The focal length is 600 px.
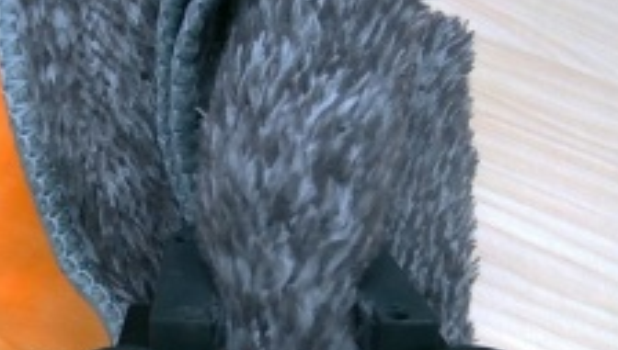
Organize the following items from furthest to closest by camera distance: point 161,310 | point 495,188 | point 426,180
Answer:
point 495,188 > point 426,180 > point 161,310

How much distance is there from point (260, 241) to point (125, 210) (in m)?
0.032

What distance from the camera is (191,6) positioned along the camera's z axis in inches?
3.56

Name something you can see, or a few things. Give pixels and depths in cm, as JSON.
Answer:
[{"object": "grey cloth", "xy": [282, 111], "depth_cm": 8.4}]

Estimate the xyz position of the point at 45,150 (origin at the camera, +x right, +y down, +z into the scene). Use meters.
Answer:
(-0.044, -0.004, 0.095)

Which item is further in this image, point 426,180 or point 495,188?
point 495,188

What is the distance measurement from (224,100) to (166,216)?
25 millimetres

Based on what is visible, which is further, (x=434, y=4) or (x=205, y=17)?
(x=434, y=4)

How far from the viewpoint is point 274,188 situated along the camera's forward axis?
80mm

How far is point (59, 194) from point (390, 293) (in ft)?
0.182

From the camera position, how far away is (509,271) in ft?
0.814

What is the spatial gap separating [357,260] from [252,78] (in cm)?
2.9

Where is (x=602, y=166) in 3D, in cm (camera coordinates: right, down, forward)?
(13.1, -0.3, 29.5)

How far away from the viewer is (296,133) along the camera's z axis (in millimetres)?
83

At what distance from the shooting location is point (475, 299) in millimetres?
237

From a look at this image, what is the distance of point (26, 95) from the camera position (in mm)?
95

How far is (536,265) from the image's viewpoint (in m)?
0.253

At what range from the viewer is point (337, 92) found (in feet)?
0.280
